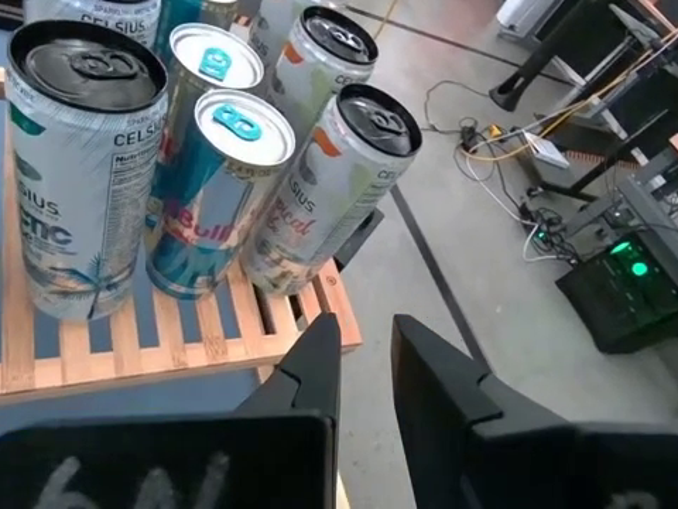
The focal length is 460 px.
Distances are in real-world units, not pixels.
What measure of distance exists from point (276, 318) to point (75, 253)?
15.0cm

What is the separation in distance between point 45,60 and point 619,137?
4.36m

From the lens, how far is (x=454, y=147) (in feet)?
9.64

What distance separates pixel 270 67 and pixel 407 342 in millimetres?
283

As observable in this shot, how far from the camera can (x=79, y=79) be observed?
0.17 metres

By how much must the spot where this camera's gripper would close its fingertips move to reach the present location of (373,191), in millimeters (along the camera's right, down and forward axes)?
(10, -54, 147)

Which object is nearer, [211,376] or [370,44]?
[370,44]

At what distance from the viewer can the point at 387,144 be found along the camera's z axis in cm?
24.2

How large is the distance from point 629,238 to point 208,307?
2584mm

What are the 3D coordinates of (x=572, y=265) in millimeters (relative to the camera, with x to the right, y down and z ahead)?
(1393, 64, 2719)

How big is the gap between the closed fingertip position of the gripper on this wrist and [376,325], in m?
1.66

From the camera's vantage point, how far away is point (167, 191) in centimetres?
25.1

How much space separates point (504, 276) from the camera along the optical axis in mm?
2342

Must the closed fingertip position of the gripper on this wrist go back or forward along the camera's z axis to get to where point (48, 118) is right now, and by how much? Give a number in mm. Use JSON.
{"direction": "forward", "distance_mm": 49}

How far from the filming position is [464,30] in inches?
174.64

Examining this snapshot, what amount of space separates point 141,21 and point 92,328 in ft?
0.58

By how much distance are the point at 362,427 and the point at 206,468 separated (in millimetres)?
1524

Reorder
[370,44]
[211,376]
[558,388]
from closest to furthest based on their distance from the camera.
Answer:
[370,44] < [211,376] < [558,388]

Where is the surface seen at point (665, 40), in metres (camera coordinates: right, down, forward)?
(1.778, -1.165, 2.477)

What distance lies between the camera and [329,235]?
286mm

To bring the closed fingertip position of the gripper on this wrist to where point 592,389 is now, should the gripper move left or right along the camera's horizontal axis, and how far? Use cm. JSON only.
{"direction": "right", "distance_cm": 117.8}

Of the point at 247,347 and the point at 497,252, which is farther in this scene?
the point at 497,252

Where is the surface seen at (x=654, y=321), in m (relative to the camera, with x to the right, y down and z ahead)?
(1.529, 0.326, 2.202)

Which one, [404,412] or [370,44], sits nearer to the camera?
[404,412]

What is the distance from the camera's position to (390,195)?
229.6 centimetres

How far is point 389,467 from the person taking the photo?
1.42 metres

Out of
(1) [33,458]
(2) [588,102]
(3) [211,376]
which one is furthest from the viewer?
(2) [588,102]
